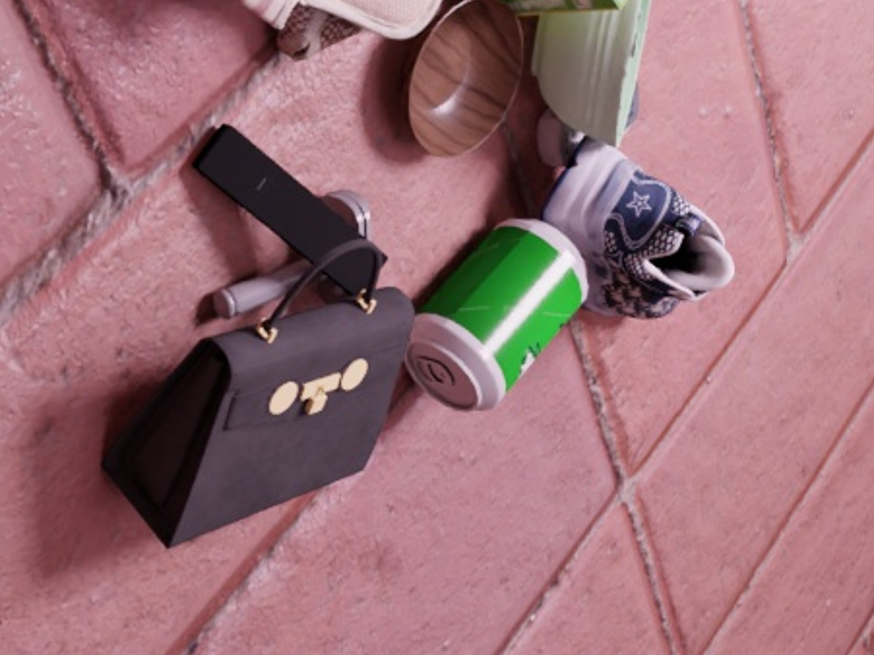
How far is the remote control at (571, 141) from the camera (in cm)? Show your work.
Opposite edges: (537, 132), (636, 112)
Actual size across the line of sight ~ 8.1 cm
Size in pixels = sqrt((636 - 537)**2 + (132 - 112)**2) = 101 px
Focal length ~ 1780 px
Depth = focal length * actual size / size in pixels = 1780 * 8.1 / 101 = 142.8 cm
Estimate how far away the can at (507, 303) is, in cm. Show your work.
Opposite edges: (562, 233), (425, 392)
Actual size across the line of sight ~ 15.6 cm
Size in pixels = sqrt((562 - 425)**2 + (392 - 233)**2) = 210 px
Depth = focal length * actual size / size in pixels = 1780 * 15.6 / 210 = 132.2 cm
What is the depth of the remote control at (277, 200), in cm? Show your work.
Opposite edges: (207, 137), (376, 285)
Actual size across the line of sight ~ 14.3 cm
Size in pixels = sqrt((376 - 207)**2 + (285 - 137)**2) = 225 px
Depth = focal length * actual size / size in pixels = 1780 * 14.3 / 225 = 113.1 cm
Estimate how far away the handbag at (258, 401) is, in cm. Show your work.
Opposite edges: (104, 472), (406, 350)
Actual size across the line of sight ~ 20.2 cm
Size in pixels = sqrt((406 - 104)**2 + (472 - 350)**2) = 326 px
Depth = focal length * actual size / size in pixels = 1780 * 20.2 / 326 = 110.3 cm
